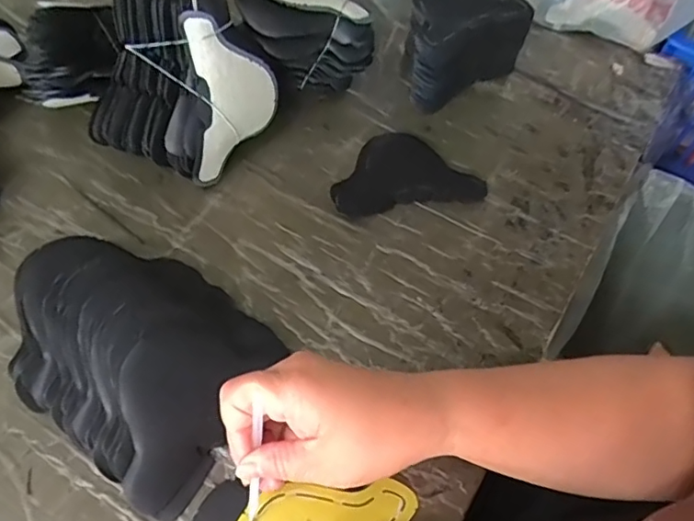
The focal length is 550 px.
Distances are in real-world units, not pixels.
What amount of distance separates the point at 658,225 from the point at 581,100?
0.691 feet

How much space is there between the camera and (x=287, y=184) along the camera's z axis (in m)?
0.51

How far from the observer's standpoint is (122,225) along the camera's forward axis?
18.55 inches

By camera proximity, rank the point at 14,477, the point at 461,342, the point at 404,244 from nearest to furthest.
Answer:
the point at 14,477 < the point at 461,342 < the point at 404,244

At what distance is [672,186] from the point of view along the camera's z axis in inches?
27.26

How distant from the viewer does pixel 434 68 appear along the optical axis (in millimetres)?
551

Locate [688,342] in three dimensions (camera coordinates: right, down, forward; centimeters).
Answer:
(50.8, 12.3, 82.7)

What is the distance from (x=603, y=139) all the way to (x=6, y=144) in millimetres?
582

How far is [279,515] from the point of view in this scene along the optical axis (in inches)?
13.29

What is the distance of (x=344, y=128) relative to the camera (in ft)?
1.85

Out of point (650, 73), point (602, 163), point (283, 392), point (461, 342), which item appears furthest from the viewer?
point (650, 73)

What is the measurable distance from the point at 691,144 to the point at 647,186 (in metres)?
0.10

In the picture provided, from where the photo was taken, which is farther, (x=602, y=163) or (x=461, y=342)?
(x=602, y=163)

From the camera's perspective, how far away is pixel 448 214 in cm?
50.4

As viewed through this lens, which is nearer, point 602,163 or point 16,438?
point 16,438

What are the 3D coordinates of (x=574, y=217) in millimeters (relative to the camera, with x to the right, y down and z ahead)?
(209, -39, 516)

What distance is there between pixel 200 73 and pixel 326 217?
0.520 ft

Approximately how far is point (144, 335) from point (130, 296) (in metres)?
0.03

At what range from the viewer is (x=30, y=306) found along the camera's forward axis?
0.37 metres

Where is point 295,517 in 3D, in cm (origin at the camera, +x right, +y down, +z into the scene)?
(-3.3, 16.3, 33.8)

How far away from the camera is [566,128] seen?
584 mm

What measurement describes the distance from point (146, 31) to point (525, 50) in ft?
1.33
